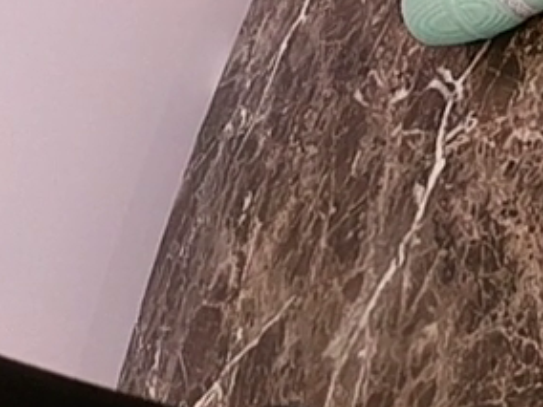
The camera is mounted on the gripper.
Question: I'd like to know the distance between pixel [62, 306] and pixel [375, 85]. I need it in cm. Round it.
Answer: Roughly 39 centimeters in a straight line.

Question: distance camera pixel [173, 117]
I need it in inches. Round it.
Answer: Estimated at 27 inches.

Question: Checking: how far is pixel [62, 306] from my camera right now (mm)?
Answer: It's 618 millimeters away.

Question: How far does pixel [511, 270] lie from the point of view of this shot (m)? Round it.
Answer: It's 0.25 meters away.

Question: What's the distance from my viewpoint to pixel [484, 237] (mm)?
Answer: I'd say 267 millimeters.

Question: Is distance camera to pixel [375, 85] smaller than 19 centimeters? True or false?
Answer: false

